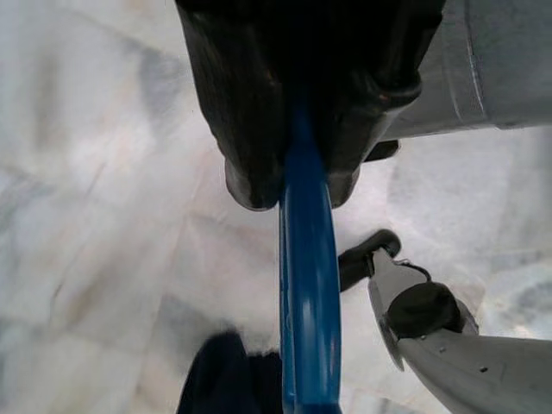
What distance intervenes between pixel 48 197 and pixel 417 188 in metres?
0.75

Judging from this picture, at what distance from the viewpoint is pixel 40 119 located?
2.150 feet

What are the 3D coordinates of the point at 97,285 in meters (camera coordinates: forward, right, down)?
(0.704, -0.373, 0.149)

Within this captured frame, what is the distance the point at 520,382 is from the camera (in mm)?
245

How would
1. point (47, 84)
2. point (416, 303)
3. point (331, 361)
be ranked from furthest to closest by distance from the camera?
point (47, 84) > point (416, 303) > point (331, 361)

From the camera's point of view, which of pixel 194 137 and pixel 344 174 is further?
pixel 194 137

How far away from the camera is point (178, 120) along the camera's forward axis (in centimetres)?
67.5

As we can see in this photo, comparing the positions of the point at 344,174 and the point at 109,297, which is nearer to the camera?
the point at 344,174

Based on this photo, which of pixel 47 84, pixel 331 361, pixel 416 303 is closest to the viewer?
pixel 331 361

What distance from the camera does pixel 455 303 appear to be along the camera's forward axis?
384 mm

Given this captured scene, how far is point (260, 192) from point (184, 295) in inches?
27.17

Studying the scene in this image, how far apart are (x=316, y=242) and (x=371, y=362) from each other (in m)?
0.81

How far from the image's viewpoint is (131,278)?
707 mm

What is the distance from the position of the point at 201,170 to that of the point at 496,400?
0.59 metres

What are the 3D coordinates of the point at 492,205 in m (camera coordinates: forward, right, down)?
(0.747, 0.471, -0.017)

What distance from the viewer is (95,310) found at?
0.71 m

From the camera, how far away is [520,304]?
2.581 ft

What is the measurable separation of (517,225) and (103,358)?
950mm

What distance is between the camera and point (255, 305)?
2.416 feet

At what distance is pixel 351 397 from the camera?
2.550ft

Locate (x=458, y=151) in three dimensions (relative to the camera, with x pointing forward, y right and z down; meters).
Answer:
(0.728, 0.387, -0.132)

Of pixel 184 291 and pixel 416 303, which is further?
pixel 184 291

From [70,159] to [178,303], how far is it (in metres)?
0.36
